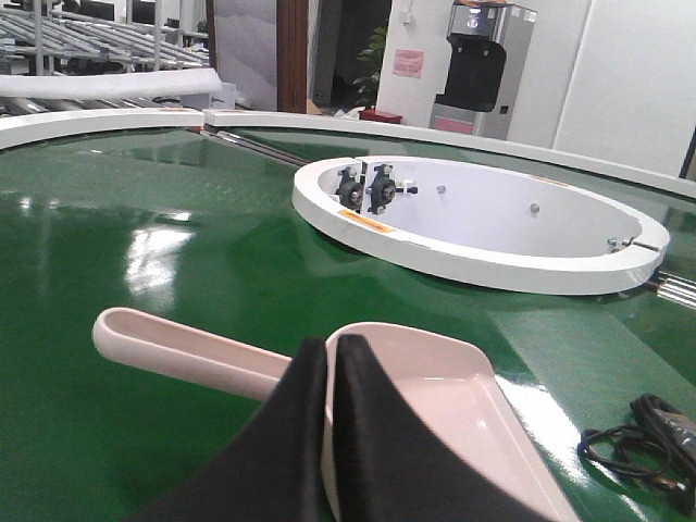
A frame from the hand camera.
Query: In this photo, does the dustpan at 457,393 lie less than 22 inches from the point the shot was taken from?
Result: yes
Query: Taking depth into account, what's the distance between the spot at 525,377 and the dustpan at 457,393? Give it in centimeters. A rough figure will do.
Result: 8 centimeters
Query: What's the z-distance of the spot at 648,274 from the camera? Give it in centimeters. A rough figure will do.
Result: 70 centimeters
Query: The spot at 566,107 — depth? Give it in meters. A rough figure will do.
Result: 3.48 meters
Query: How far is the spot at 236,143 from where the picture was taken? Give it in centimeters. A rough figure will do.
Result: 125 centimeters
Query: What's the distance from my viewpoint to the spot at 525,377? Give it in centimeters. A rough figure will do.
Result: 46 centimeters
